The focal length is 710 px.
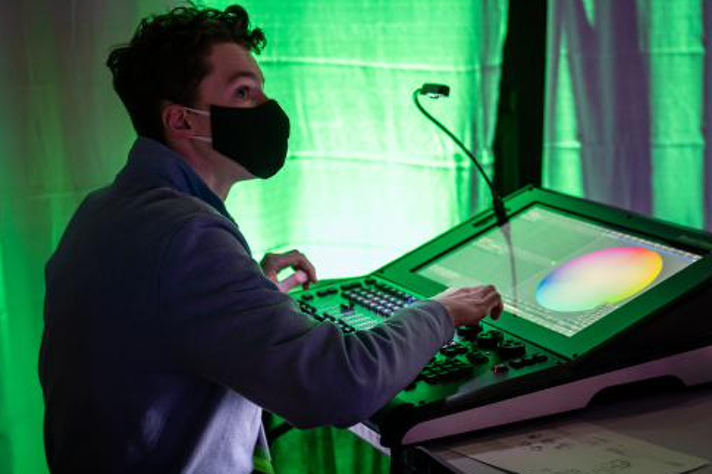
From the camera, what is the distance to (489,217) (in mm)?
1562

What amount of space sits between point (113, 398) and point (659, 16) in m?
1.65

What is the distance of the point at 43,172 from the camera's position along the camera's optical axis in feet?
5.61

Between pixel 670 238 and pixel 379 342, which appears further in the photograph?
pixel 670 238

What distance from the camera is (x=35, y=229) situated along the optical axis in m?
1.73

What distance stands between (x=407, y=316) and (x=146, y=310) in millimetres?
363

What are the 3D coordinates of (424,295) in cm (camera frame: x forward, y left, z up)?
(139, -13, -11)

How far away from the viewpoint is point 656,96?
1914 millimetres

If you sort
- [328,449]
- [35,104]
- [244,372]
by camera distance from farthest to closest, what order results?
[328,449]
[35,104]
[244,372]

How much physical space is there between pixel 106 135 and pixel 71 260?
79 centimetres

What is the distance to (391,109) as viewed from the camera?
6.34ft

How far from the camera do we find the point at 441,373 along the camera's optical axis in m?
1.06

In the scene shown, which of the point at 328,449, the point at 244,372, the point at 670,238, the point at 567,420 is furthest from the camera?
the point at 328,449

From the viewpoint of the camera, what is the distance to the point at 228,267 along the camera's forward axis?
2.98ft

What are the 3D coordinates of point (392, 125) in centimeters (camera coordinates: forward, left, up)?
(195, -10, 30)

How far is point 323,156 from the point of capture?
194 cm

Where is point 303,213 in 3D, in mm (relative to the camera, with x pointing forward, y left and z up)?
(1970, 146, 65)

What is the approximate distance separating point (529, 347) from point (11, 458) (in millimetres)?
1352

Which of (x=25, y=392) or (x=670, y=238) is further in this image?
(x=25, y=392)

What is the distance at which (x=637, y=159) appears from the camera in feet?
6.39

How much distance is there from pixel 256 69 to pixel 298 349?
59 cm

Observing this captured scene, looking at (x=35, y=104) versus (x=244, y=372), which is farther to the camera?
(x=35, y=104)

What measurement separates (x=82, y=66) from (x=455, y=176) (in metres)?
0.99
